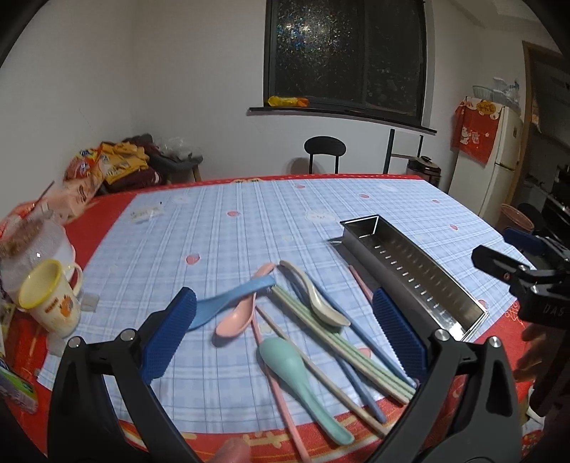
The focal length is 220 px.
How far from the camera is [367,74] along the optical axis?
1263mm

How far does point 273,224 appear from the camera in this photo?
0.441 metres

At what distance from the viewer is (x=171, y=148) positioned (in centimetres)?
94.9

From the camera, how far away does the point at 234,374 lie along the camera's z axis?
0.190m

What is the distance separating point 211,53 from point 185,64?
16.1 cm

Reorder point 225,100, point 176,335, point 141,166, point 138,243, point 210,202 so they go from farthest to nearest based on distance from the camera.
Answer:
point 225,100
point 141,166
point 210,202
point 138,243
point 176,335

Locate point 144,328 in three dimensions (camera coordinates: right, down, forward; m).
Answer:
(-0.056, 0.040, 0.068)

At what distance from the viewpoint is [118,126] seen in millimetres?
834

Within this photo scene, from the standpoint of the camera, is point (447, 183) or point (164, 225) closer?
point (164, 225)

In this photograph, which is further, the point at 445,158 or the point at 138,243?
the point at 445,158

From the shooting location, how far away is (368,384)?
0.586ft

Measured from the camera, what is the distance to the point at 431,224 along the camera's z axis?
1.519ft

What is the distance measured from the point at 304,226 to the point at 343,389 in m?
0.313

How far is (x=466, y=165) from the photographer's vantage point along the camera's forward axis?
1.394 metres

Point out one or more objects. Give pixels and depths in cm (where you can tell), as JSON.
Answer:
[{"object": "blue spoon", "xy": [228, 303], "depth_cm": 25.2}, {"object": "black chair", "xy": [325, 145], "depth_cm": 119.8}, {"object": "fridge", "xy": [499, 157]}, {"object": "mint spoon", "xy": [296, 370], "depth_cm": 18.6}, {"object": "cream spoon", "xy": [317, 301], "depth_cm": 26.1}, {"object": "plastic jar", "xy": [36, 246]}]

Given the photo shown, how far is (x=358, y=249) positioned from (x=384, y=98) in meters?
1.633

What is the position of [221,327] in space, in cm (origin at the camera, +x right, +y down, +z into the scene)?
(-7.2, 11.2, 22.4)

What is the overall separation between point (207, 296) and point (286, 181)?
45.0 cm
